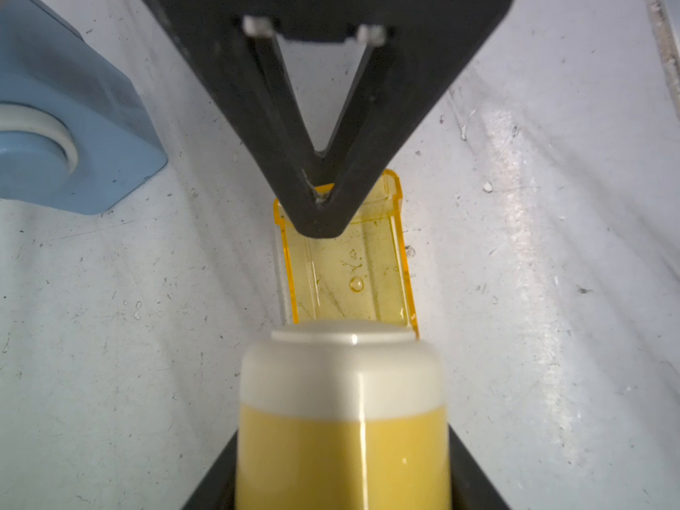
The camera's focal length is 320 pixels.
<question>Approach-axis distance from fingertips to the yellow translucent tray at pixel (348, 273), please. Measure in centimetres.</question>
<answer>5.8cm in the pointing direction.</answer>
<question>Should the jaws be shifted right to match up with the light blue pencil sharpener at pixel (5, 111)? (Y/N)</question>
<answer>N</answer>
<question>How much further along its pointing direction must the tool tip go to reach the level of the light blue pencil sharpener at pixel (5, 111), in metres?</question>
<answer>Around 0.042m forward.</answer>
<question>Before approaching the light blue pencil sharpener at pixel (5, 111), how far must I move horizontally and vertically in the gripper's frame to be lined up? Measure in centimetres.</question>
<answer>Go 10.1cm left and 7.9cm up.</answer>
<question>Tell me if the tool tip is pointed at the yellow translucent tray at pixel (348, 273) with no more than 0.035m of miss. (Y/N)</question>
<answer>Y</answer>
